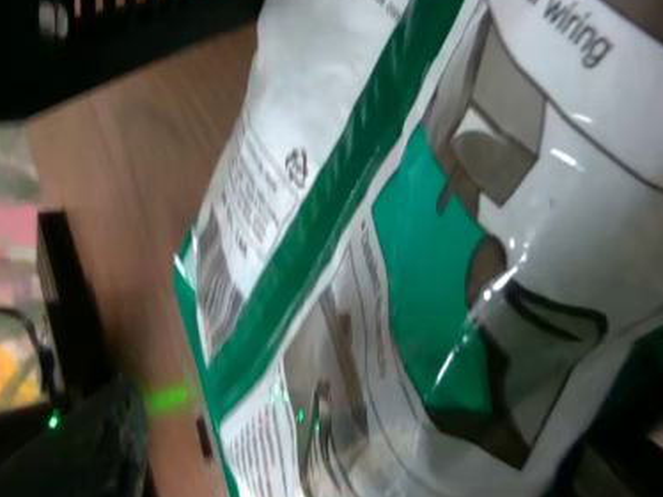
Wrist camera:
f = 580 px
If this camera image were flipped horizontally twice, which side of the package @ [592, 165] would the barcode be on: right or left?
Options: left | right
left
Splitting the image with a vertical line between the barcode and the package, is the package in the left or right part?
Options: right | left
right
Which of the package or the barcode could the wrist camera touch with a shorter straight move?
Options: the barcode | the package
the package
